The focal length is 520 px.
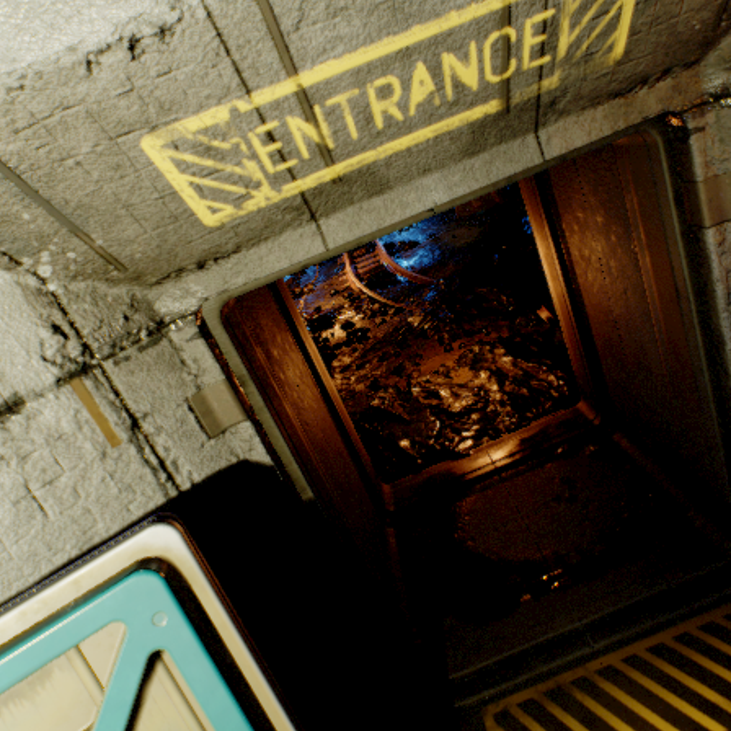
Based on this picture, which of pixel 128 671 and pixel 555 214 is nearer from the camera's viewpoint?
pixel 128 671

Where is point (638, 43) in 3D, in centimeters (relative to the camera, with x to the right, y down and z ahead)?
(89, -105, 155)

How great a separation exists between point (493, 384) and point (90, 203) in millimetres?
4270

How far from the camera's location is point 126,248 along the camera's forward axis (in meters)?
1.69

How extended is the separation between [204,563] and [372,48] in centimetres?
156

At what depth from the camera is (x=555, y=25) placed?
141 cm

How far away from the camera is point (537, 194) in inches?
134

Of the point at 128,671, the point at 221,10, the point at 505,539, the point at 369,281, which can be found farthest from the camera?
the point at 369,281

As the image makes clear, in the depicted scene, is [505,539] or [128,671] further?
[505,539]

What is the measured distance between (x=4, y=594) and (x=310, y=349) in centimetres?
231

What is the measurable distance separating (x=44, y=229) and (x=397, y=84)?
110cm

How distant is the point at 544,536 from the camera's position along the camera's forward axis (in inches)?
137

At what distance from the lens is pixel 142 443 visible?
1931 mm

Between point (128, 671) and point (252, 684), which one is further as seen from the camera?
point (252, 684)

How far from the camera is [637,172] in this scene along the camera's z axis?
2.14 metres

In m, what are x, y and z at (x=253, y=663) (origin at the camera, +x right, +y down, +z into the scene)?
(-0.32, 0.87, 1.66)

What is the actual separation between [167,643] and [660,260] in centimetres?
237

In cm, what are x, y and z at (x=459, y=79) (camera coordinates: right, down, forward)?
(29, -87, 148)

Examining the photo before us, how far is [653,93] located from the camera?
1738 millimetres

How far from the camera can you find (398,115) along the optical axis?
1.53 m

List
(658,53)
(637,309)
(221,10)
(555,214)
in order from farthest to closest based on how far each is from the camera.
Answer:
1. (555,214)
2. (637,309)
3. (658,53)
4. (221,10)

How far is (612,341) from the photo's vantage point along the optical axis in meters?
3.36

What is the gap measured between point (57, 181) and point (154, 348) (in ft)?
2.18
